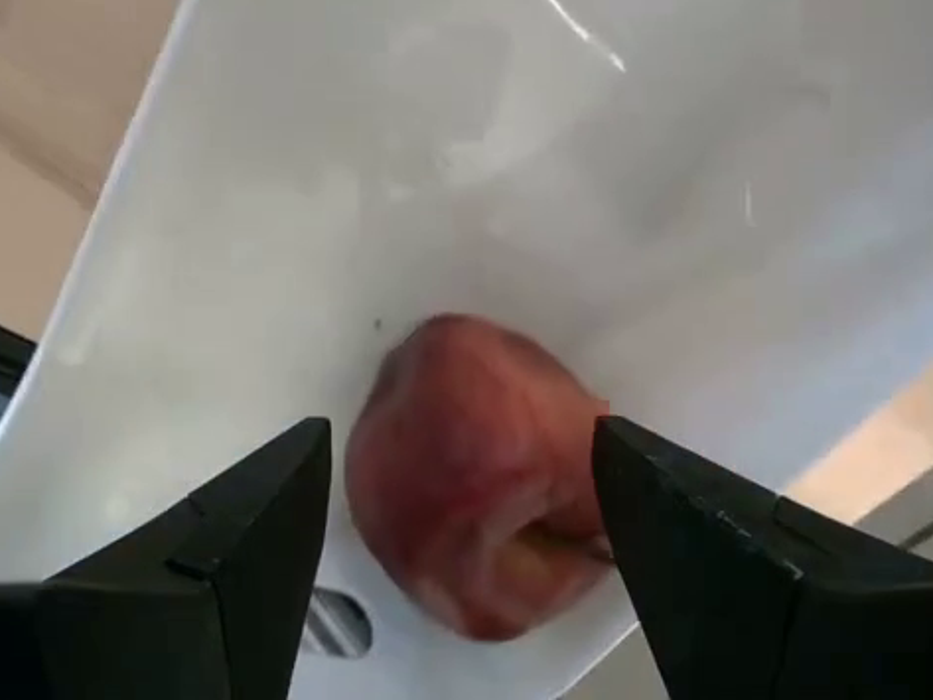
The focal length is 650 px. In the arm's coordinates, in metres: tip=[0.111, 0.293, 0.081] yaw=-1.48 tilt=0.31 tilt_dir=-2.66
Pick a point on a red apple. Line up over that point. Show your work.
Red apple: at (470, 490)
Going straight down, the gripper lands at: (422, 234)
Error right in the picture: about 0.002 m
Error up in the picture: about -0.024 m
Picture right, in the arm's axes = (cos(yaw), sin(yaw)) = (cos(-1.48), sin(-1.48)) = (0.091, -0.996)
Picture up, in the arm's axes = (-sin(yaw), cos(yaw)) = (0.996, 0.091)
Move = error right * picture right + error up * picture up = 0.002 * (0.091, -0.996) + (-0.024) * (0.996, 0.091) = (-0.024, -0.004) m
New position = tip + move = (0.111, 0.293) + (-0.024, -0.004) = (0.087, 0.289) m
Length of the move = sqrt((-0.024)^2 + (-0.004)^2) = 0.024 m
Already lined up (within 0.02 m)? 0.024 >= 0.02, so no
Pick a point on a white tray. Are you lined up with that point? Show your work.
White tray: at (707, 178)
Going straight down, the gripper lands at: (422, 234)
Error right in the picture: about 0.079 m
Error up in the picture: about 0.011 m
Picture right, in the arm's axes = (cos(yaw), sin(yaw)) = (cos(-1.48), sin(-1.48)) = (0.091, -0.996)
Picture up, in the arm's axes = (-sin(yaw), cos(yaw)) = (0.996, 0.091)
Move = error right * picture right + error up * picture up = 0.079 * (0.091, -0.996) + 0.011 * (0.996, 0.091) = (0.018, -0.078) m
New position = tip + move = (0.111, 0.293) + (0.018, -0.078) = (0.129, 0.215) m
Length of the move = sqrt(0.018^2 + (-0.078)^2) = 0.080 m
Lined up (within 0.02 m)? 0.080 >= 0.02, so no
